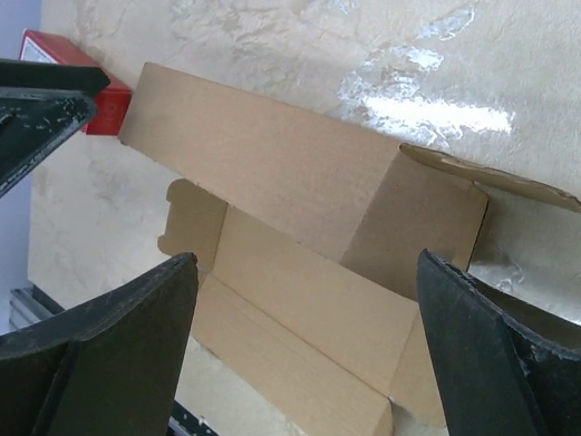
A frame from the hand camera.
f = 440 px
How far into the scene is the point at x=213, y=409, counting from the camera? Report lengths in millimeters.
377mm
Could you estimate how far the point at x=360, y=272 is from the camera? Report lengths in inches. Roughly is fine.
6in
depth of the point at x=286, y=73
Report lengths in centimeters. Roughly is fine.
31cm
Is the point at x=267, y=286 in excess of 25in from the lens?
No
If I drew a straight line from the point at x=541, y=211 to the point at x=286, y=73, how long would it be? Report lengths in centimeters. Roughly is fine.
19cm
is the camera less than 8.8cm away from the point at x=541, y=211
No
